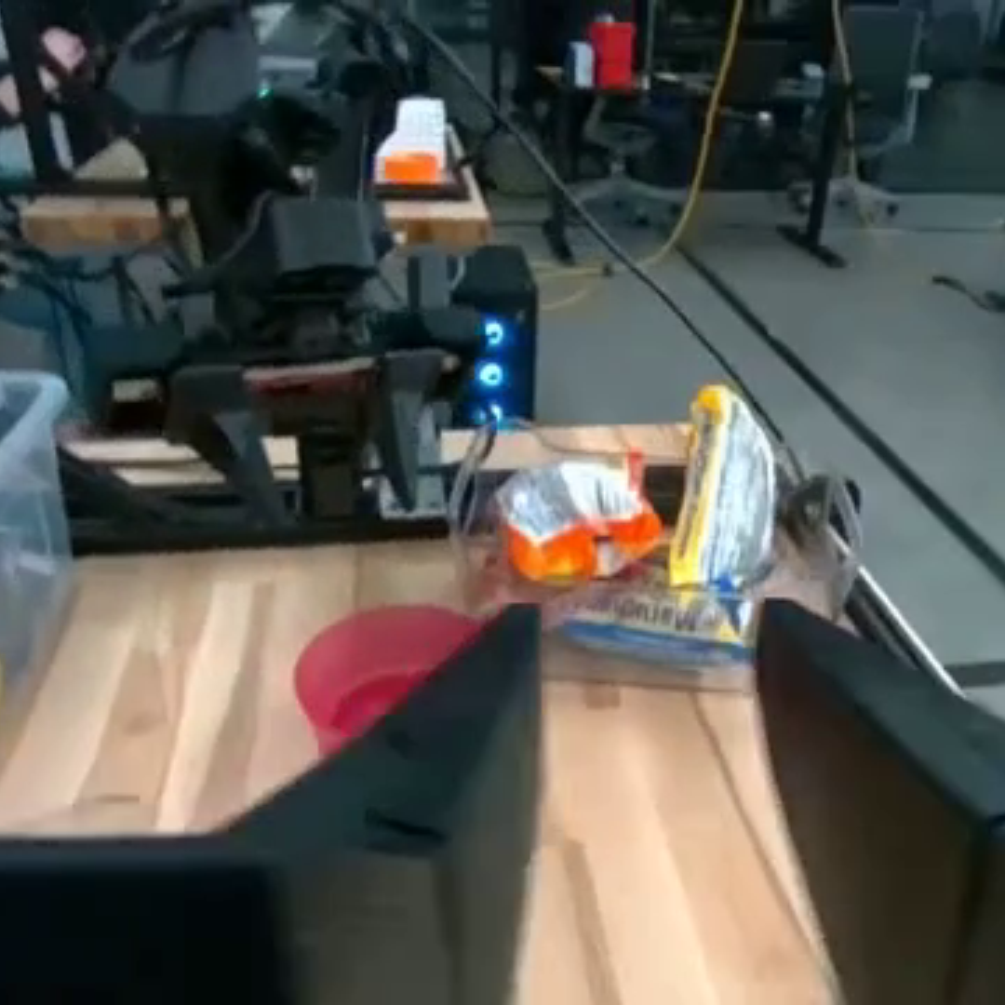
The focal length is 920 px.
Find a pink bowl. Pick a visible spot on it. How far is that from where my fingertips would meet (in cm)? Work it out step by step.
Where the fingertips would meet: pixel (673, 655), depth ~ 10.9 cm
Pink bowl: pixel (372, 654), depth ~ 57.1 cm
Forward = object depth - fingertip depth = 57.1 - 10.9 = 46.2 cm
Right of the fingertips ~ -14.3 cm
Down from the fingertips ~ 7.8 cm
Distance = sqrt(forward**2 + right**2 + down**2) = sqrt(46.2**2 + (-14.3)**2 + 7.8**2) = 49.0 cm
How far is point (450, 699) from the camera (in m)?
0.078
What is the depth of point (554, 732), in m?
0.548
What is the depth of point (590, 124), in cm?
438.4
